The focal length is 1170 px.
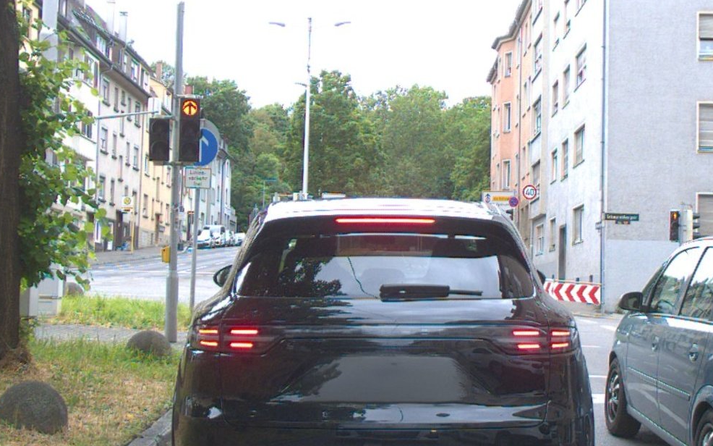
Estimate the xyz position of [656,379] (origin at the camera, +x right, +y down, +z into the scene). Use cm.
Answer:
(199, 99, 769)

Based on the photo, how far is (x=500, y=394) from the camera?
486cm

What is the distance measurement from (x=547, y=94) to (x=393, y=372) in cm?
4657

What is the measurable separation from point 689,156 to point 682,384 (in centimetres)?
3007

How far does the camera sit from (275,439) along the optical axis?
492cm

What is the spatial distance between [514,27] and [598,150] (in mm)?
25577

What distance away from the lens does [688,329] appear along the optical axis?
7.41m

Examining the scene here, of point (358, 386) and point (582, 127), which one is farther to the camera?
point (582, 127)

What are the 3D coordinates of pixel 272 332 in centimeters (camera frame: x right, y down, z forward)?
(-36, 45, 503)

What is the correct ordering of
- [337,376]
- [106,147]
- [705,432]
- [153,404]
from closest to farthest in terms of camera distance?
[337,376]
[705,432]
[153,404]
[106,147]

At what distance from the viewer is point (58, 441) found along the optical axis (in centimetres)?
769

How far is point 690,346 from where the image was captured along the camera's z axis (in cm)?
730

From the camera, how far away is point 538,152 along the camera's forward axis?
5174cm

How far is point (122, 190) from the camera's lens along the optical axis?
79650 millimetres

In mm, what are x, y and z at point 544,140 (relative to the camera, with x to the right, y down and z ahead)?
(8139, -3391, 50224)

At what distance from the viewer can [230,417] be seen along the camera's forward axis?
4.90m

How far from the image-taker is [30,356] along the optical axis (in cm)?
1010

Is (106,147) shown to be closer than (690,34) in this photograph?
No

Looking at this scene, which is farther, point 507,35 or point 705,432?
point 507,35

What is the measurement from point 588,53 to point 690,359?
34.0m

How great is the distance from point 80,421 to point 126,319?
9.57m

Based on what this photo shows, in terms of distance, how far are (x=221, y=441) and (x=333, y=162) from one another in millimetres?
56827

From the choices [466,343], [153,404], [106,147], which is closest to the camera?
[466,343]
